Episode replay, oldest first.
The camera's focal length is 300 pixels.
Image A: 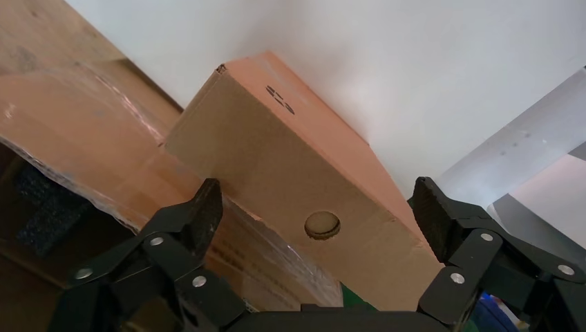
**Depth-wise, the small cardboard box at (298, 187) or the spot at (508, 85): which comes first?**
Looks like the small cardboard box at (298, 187).

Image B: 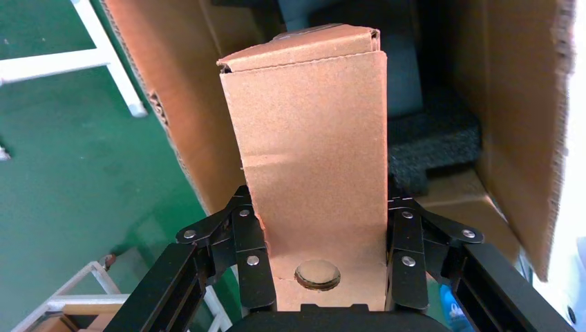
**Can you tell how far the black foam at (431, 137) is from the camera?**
The black foam at (431, 137) sits about 0.355 m away.

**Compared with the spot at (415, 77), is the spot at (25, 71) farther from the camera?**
yes

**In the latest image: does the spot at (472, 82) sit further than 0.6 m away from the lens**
no

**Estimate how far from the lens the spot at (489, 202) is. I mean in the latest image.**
The depth is 0.344 m.

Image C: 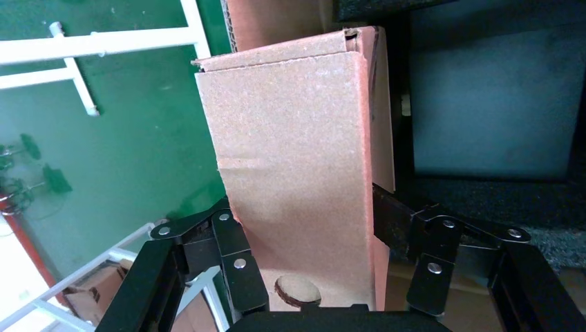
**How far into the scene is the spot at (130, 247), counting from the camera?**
About 1.669 m from the camera.

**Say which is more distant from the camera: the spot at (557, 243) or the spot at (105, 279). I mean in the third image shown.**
The spot at (105, 279).

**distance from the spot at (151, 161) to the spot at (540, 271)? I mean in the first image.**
About 0.266 m, straight-line.

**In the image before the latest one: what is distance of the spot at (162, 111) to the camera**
Roughly 0.245 m from the viewpoint.

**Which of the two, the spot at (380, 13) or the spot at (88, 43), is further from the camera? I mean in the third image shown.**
I think the spot at (88, 43).

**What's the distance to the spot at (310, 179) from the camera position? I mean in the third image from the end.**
It's 0.150 m away.

